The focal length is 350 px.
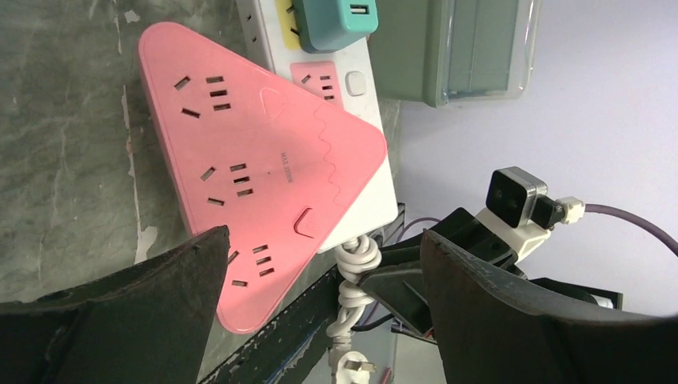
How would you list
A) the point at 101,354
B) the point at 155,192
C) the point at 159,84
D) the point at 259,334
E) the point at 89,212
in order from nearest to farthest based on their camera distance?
the point at 101,354 < the point at 159,84 < the point at 89,212 < the point at 155,192 < the point at 259,334

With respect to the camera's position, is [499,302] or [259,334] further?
[259,334]

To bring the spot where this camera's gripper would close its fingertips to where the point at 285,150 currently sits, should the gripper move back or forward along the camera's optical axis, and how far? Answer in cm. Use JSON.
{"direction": "forward", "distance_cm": 3.4}

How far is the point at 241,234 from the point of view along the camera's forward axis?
17.5cm

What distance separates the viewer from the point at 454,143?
73.5 centimetres

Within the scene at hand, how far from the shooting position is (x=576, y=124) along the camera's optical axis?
0.64 meters

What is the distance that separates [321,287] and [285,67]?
310 millimetres

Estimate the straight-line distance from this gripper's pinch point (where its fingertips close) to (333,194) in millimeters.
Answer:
51

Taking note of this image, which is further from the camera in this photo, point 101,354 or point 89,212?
point 89,212

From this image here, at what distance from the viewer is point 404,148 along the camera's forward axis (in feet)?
2.57

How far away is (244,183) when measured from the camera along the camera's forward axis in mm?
174

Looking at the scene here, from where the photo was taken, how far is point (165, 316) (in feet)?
0.31

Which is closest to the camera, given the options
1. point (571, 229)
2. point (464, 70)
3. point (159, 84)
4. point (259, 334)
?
point (159, 84)

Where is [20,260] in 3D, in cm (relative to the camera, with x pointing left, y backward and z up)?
(14.3, -15.3, -3.0)

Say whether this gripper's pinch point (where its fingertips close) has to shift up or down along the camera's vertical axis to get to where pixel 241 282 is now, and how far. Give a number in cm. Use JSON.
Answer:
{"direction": "down", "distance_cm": 2.9}

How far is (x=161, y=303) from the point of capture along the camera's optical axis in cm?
9.3

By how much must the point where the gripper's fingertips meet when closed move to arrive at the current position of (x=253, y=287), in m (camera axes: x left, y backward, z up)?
(0.038, -0.031, -0.031)

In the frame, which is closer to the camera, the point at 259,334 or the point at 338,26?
the point at 338,26

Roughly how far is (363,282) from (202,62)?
17.0 centimetres

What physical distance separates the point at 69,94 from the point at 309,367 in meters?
0.39

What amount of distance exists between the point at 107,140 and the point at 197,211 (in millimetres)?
69

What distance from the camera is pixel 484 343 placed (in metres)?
0.08

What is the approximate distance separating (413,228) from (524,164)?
0.27 metres

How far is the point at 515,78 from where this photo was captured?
0.42 m

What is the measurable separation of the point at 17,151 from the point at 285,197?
0.12 meters

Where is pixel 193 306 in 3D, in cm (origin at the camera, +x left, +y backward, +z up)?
(4.8, -11.3, -3.7)

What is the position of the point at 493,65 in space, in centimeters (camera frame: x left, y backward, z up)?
(-19.5, -43.0, 16.2)
